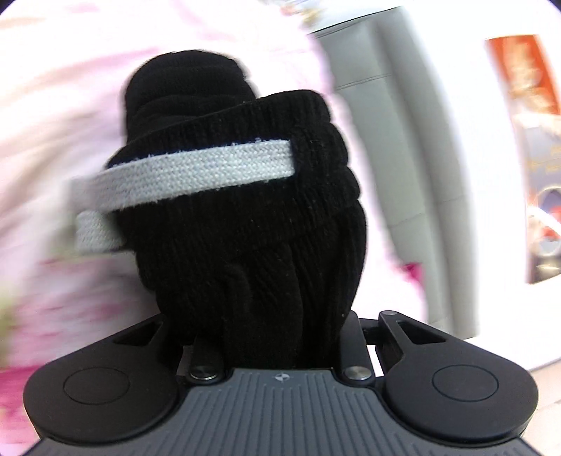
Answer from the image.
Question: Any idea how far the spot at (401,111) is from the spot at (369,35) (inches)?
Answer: 17.1in

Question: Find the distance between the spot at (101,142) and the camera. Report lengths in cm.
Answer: 18.9cm

